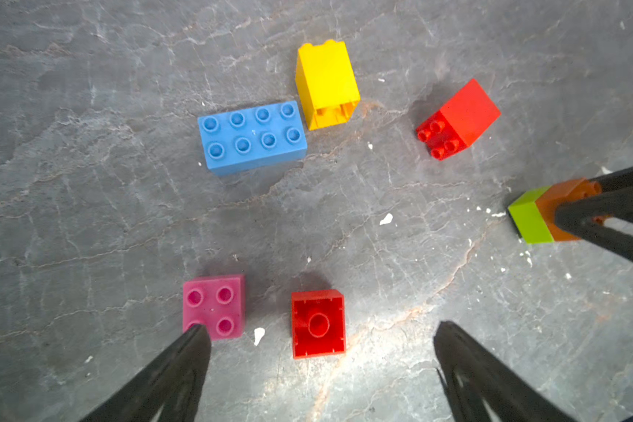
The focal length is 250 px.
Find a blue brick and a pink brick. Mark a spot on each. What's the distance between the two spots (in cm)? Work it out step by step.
Blue brick: at (253, 137), depth ≈ 15.7 cm
Pink brick: at (214, 306), depth ≈ 14.1 cm
Difference across the image ≈ 9.7 cm
Depth difference = 15.7 - 14.1 = 1.6 cm
Straight-line distance = sqrt(difference across the image^2 + depth difference^2) = sqrt(9.7^2 + 1.6^2) = 9.8 cm
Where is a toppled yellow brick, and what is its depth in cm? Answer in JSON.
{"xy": [328, 83], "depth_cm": 15.7}
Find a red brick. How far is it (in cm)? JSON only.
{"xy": [317, 323], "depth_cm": 15.0}
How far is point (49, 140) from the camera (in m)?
0.154
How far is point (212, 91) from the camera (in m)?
0.175
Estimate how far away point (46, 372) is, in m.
0.141
